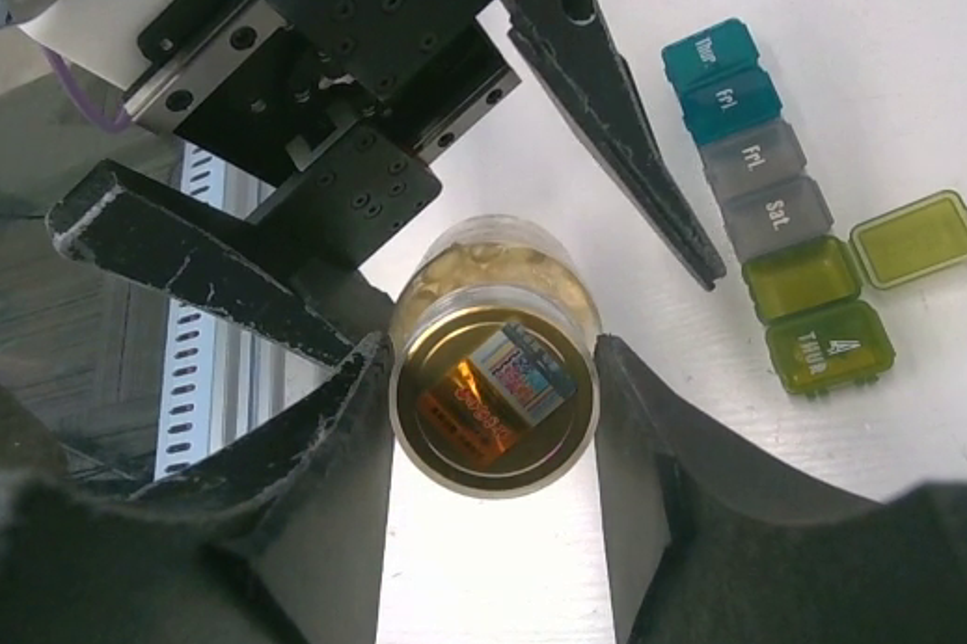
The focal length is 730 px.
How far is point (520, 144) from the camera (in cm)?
38.3
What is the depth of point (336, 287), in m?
0.195
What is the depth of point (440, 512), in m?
0.332
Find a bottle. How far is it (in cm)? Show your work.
Location: (496, 326)
Edges: (395, 354), (590, 358)
Apparent size = sqrt((590 - 395)**2 + (358 - 354)**2) = 195 px
True size ~ 3.6 cm
Depth = focal length * true size / apparent size = 730 * 3.6 / 195 = 13.5 cm
